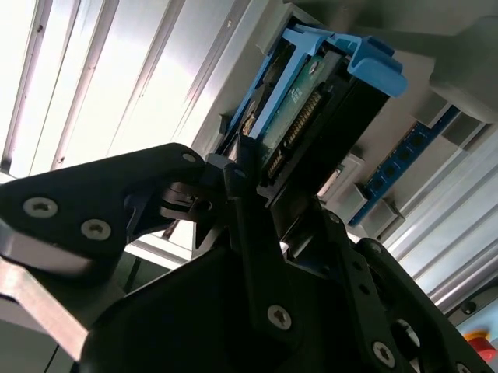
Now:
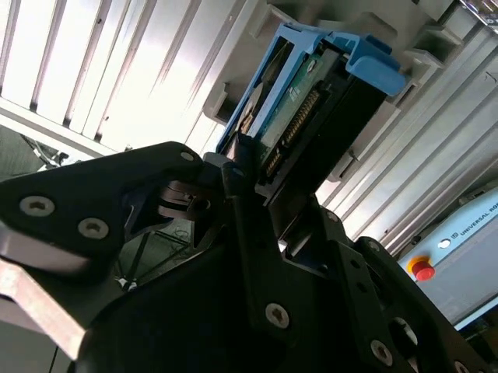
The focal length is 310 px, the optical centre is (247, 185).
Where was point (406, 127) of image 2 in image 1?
[467, 170]
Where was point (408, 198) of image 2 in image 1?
[461, 256]
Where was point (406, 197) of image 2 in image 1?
[458, 255]
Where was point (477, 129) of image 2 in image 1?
out of view
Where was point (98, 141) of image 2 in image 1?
hidden
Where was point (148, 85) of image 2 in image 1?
[114, 116]
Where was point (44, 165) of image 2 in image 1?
hidden
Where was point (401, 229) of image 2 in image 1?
[447, 291]
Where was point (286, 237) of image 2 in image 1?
moved
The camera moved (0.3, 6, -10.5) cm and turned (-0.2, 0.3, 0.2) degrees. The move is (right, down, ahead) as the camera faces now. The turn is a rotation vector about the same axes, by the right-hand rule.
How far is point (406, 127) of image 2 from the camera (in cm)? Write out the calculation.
Match in image 1: (467, 170)
Lens distortion: small
With the camera's turn undone = (467, 170) rotated by (0.2, -0.3, -0.2) degrees = (465, 168)
Shift in x = 465 - 406 = 59 px
Pixels from centre = 465 - 247 = 218 px
Depth = (focal length * move right - pixels from centre * move ahead) / shift = (310 * 0.3 - 218 * (-10.5)) / 59 = (93 - (-2289)) / 59 = 2382 / 59 = 40.4 cm
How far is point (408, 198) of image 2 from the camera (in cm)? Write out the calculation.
Match in image 1: (461, 256)
Lens distortion: small
With the camera's turn undone = (461, 256) rotated by (0.2, -0.3, -0.2) degrees = (459, 254)
Shift in y = 254 - 198 = 56 px
Pixels from centre = 254 - 185 = 69 px
Depth = (focal length * move down - pixels from centre * move ahead) / shift = (310 * 6 - 69 * (-10.5)) / 56 = (1860 - (-724.5)) / 56 = 2584.5 / 56 = 46.2 cm
